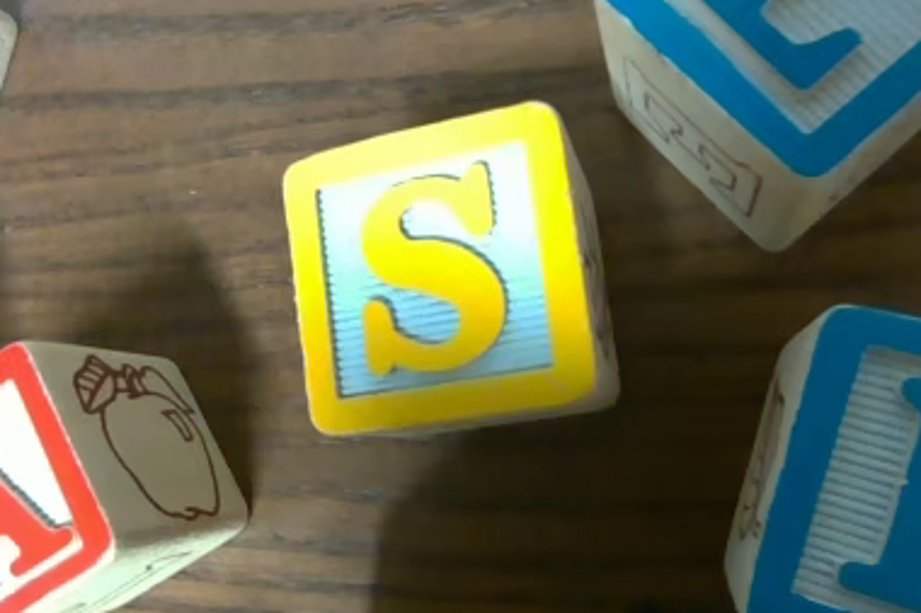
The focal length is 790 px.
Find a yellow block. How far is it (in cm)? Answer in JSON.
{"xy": [442, 216], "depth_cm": 7.8}
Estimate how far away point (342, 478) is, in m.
0.112
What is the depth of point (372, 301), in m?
0.080
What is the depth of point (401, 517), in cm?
11.0
